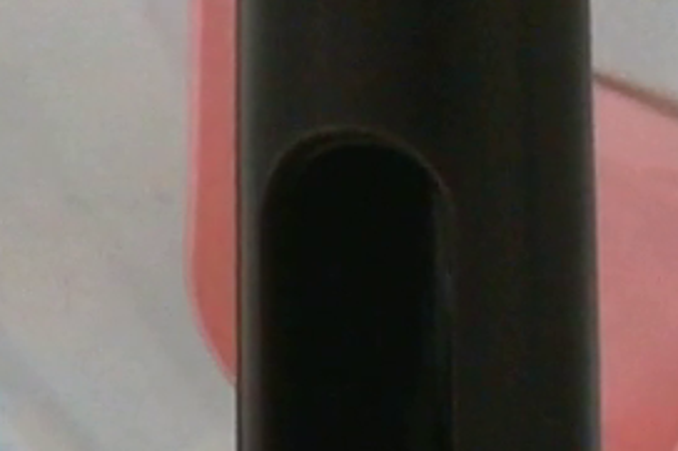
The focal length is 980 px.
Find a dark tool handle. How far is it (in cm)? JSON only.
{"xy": [417, 367], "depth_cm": 6.6}
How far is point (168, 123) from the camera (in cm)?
27.3
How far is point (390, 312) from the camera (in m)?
0.065
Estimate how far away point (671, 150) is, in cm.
19.4
